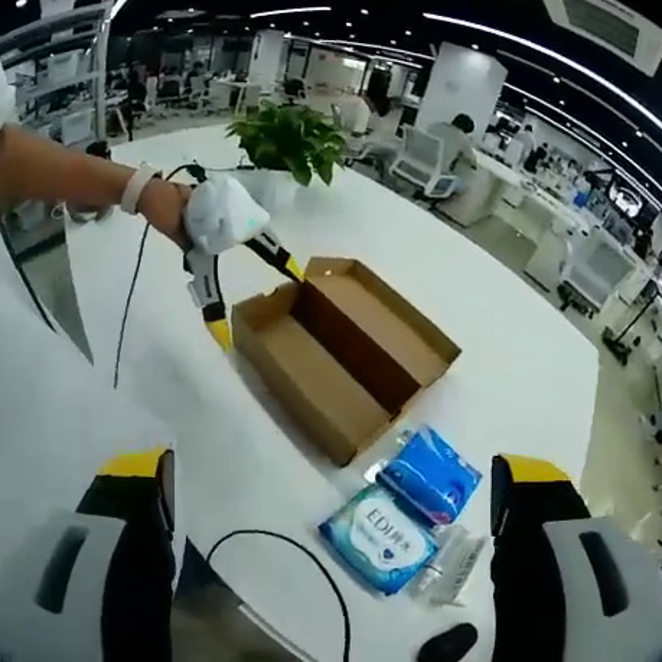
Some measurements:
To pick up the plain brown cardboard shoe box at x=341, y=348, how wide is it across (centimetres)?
approx. 30.1 cm

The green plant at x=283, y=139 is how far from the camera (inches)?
approx. 28.7 in

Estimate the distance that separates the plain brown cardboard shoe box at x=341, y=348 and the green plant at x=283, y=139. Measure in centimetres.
approx. 60.1 cm

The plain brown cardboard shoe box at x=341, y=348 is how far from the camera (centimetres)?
approx. 53.7 cm

